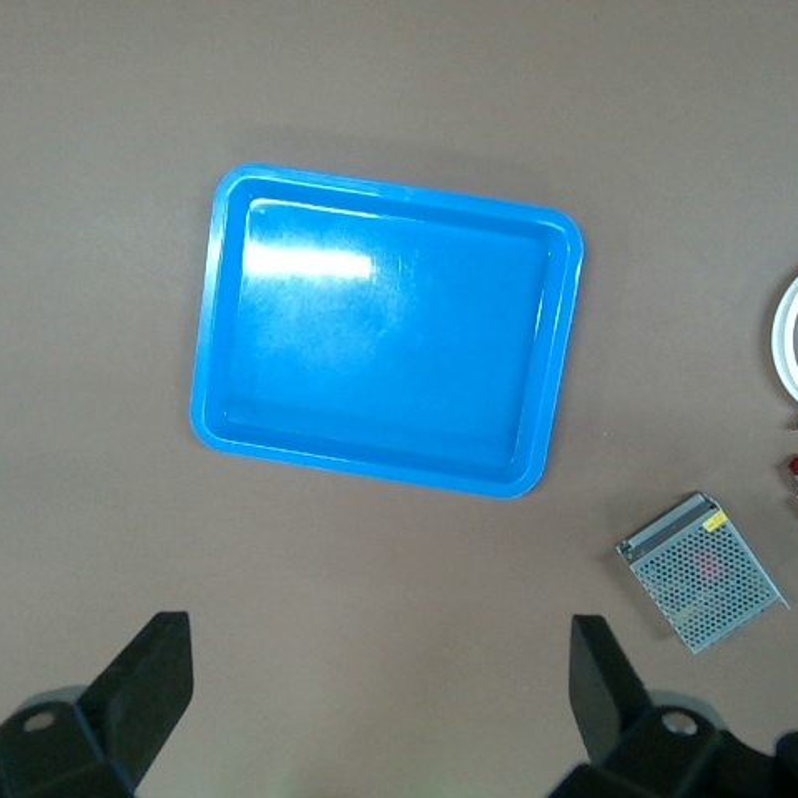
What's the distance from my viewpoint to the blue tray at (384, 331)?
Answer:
Its depth is about 61.4 centimeters.
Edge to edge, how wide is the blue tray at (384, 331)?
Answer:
roughly 33.3 centimeters
